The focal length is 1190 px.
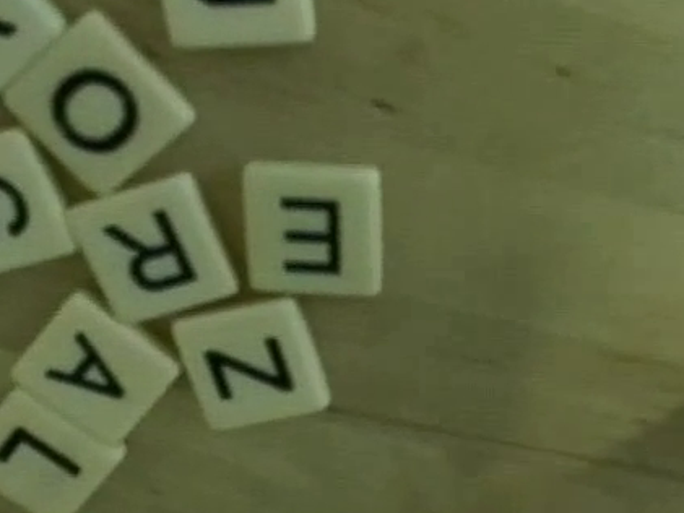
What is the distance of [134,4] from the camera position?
0.170 meters

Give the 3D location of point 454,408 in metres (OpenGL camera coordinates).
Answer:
(0.017, -0.023, -0.184)

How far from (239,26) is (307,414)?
6.0cm

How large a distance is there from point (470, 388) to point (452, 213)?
0.028 meters

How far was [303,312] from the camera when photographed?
0.182 m

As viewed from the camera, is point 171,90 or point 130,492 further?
point 130,492

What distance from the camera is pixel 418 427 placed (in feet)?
0.611

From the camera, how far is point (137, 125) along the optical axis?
17.2 cm

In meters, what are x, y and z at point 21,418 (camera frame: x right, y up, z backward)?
(-0.047, -0.025, -0.193)

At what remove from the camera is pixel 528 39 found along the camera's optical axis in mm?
162

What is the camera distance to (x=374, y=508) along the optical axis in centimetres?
19.3

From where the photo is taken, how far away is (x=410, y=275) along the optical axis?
0.582ft

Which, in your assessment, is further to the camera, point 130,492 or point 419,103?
point 130,492

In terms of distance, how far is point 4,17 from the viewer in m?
0.170

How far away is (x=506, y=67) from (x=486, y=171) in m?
0.015

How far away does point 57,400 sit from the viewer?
190 mm

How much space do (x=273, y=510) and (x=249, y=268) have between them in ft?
0.144

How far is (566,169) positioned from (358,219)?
3.0cm

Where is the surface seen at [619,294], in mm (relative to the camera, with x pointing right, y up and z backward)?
(41, -5, -172)

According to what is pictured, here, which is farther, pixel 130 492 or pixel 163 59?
pixel 130 492
